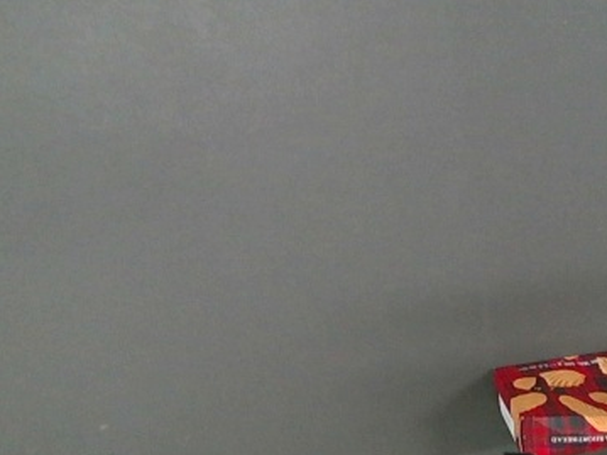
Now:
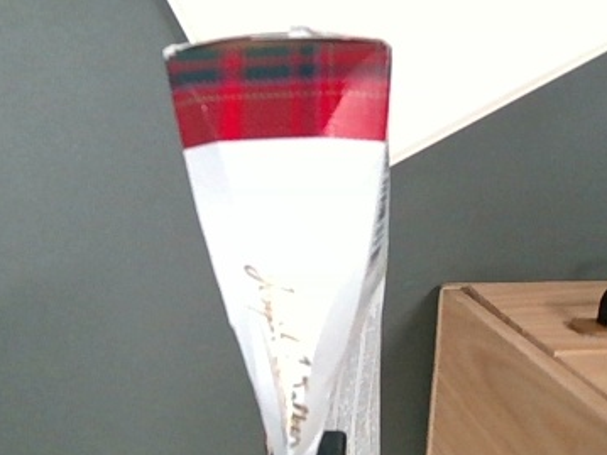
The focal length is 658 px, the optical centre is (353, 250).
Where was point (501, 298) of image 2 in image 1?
out of view
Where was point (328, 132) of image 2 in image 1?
out of view
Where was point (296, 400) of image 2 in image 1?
moved
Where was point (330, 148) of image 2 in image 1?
out of view
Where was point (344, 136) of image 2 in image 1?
out of view
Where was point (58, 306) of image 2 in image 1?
[501, 153]
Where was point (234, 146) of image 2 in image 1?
out of view
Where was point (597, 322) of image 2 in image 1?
out of view
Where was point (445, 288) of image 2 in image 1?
out of view
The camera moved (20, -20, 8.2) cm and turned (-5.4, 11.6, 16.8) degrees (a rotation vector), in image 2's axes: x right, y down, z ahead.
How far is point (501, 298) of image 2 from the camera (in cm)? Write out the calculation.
Same point in image 1: out of view, so can't triangulate
Depth ≈ 53.0 cm
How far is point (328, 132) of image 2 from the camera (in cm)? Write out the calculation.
Same point in image 1: out of view, so can't triangulate
Depth ≈ 12.8 cm
